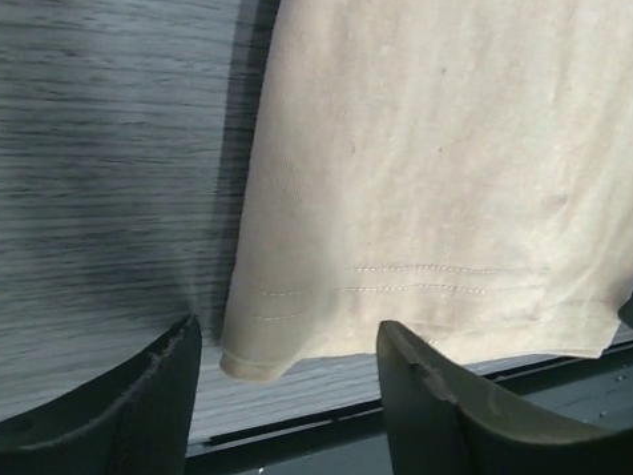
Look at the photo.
Seen from the camera, of point (148, 0) and point (68, 471) the further one is point (148, 0).
Point (274, 4) sits 0.123 m from the camera.
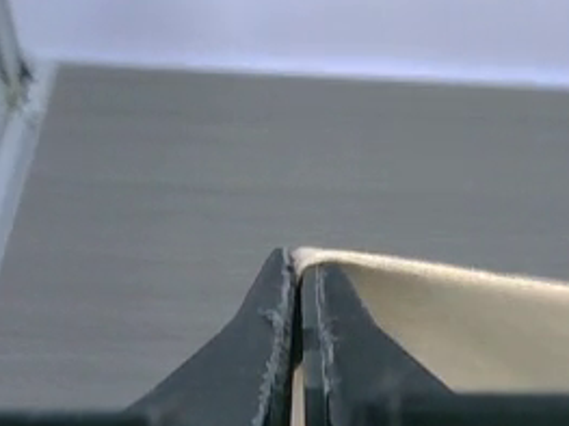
Seen from the camera, of point (308, 241) and point (126, 70) the further one is point (126, 70).
Point (200, 154) sits 0.820 m from the camera.
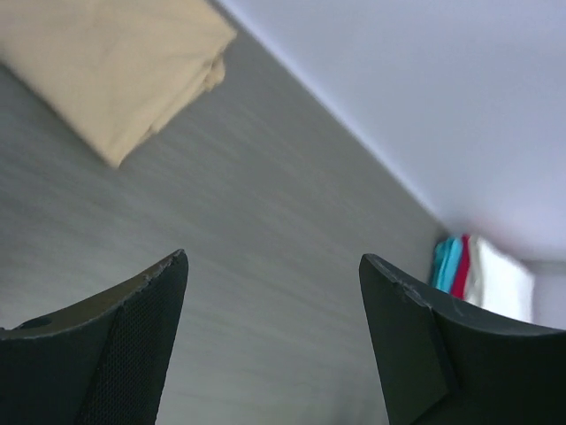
Seen from the camera, of point (126, 78) and point (289, 311) the further one is point (289, 311).
Point (195, 29) sits 0.423 m from the camera.
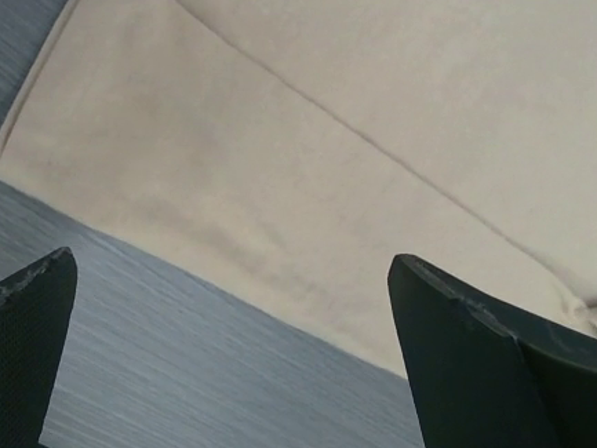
Seen from the camera, of point (486, 381) and point (423, 90) the further one is point (423, 90).
Point (469, 419) sits 0.104 m from the camera.
